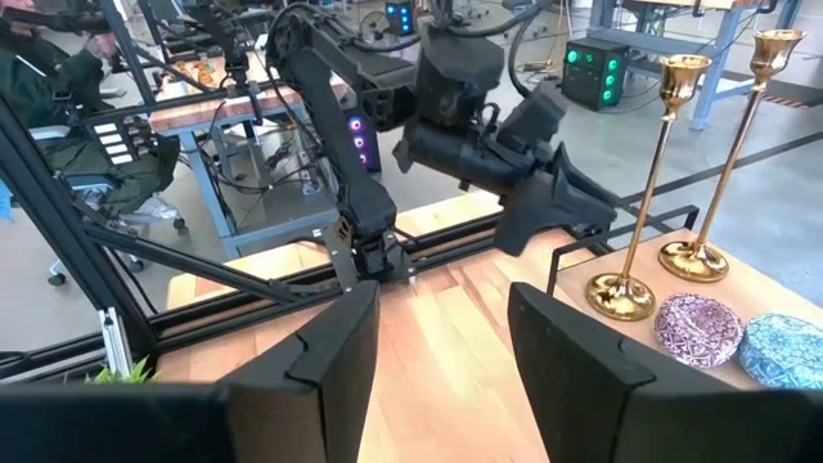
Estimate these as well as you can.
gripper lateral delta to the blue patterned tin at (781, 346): 28.6 cm right
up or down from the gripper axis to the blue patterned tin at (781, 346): down
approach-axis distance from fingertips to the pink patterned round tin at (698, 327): 20.7 cm
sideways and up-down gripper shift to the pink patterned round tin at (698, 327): 23.6 cm right and 14.7 cm down
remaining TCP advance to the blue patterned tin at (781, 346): 18.3 cm
